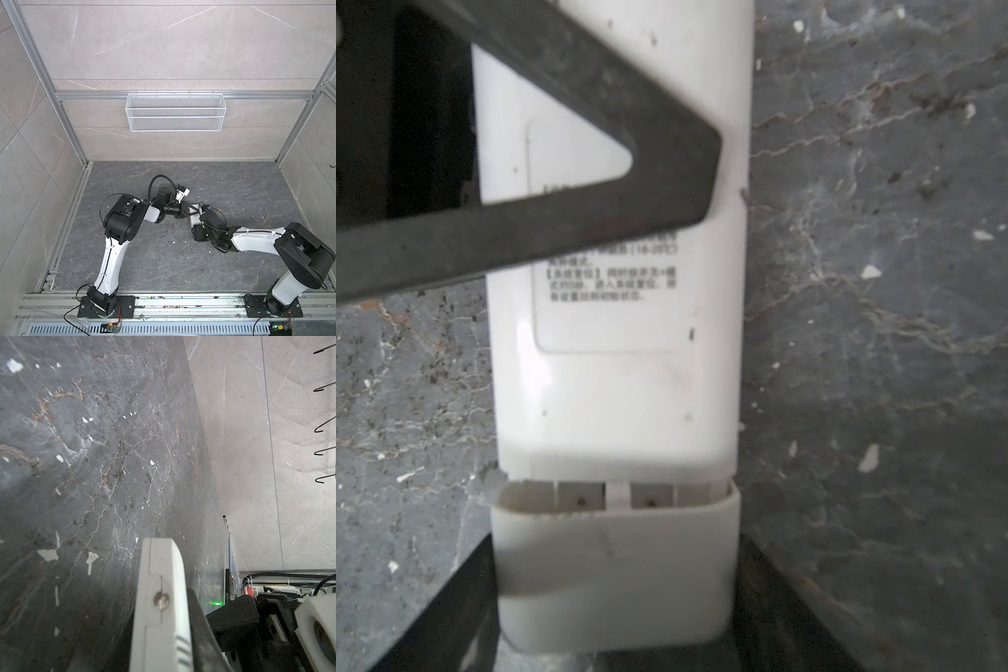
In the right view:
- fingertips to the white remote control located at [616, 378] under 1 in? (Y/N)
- N.
